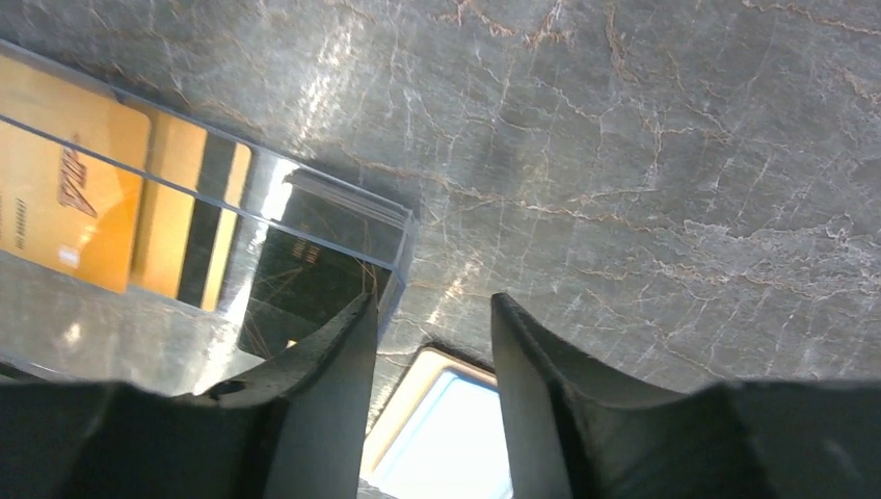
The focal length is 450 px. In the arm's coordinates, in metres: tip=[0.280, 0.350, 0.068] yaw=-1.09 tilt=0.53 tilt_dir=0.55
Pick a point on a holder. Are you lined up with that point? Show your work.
Holder: pixel (322, 224)
Where the gripper would land: (441, 243)
Error right in the image ≈ -0.054 m
Error up in the image ≈ 0.009 m
Image right, in the arm's axes = (cos(yaw), sin(yaw)) = (cos(-1.09), sin(-1.09)) = (0.462, -0.887)
Image up, in the arm's axes = (-sin(yaw), cos(yaw)) = (0.887, 0.462)
Move = error right × image right + error up × image up = -0.054 × (0.462, -0.887) + 0.009 × (0.887, 0.462) = (-0.017, 0.052) m
Goal = tip + move = (0.280, 0.350) + (-0.017, 0.052) = (0.263, 0.402) m
Distance to move = √((-0.017)² + 0.052²) = 0.055 m
Lined up (within 0.02 m)? 0.055 ≥ 0.02, so no
